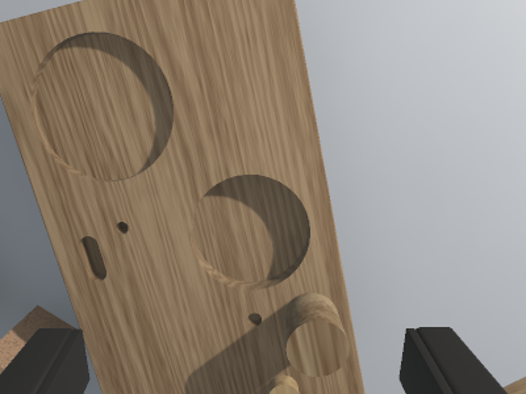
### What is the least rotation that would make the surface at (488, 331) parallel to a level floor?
0°

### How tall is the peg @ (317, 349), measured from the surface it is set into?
1 inch

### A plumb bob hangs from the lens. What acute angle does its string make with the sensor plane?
79°

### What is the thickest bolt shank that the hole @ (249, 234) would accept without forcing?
2 inches

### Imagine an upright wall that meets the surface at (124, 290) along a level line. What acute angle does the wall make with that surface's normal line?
0°

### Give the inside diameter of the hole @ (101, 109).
2 inches

